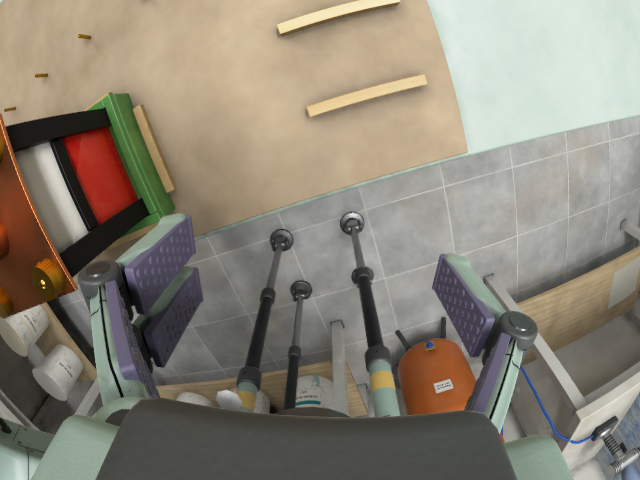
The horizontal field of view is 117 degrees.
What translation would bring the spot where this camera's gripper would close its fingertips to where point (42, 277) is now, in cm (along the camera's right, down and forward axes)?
(-17.3, 1.0, 1.0)

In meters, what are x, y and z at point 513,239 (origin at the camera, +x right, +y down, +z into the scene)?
(0.899, -0.002, 1.269)

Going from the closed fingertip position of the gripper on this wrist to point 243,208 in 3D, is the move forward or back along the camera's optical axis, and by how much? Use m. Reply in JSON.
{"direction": "forward", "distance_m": 0.175}

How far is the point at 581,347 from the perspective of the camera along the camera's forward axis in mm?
1289

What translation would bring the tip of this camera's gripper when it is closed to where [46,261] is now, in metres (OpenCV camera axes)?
(-0.173, 0.000, 0.014)

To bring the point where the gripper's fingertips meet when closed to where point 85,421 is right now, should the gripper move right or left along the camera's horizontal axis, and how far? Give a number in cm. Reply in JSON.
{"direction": "left", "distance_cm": 3.6}

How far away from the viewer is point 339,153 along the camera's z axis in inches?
11.16

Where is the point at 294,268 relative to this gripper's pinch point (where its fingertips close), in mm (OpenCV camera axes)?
(-108, 108, 1206)

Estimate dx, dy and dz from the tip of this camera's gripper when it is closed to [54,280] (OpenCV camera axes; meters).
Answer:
(-0.164, 0.012, 0.013)

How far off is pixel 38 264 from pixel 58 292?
0.02 metres

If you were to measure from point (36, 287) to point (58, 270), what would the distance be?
2.4 cm

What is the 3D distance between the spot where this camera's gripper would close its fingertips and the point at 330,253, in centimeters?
117.5

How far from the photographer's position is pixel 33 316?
1145 millimetres

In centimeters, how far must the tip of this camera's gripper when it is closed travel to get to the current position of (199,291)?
5.7

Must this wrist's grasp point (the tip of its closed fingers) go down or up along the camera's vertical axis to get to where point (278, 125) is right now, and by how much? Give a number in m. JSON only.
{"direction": "up", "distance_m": 0.119}

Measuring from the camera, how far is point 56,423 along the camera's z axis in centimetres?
132.3

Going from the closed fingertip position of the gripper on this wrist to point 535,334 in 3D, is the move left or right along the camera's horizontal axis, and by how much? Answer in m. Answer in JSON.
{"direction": "right", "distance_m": 0.070}

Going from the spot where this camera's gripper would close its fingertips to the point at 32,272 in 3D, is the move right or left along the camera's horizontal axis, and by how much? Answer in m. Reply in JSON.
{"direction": "left", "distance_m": 0.183}

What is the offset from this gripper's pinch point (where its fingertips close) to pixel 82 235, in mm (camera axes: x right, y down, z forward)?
(-177, -17, 57)

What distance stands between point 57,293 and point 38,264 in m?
0.02
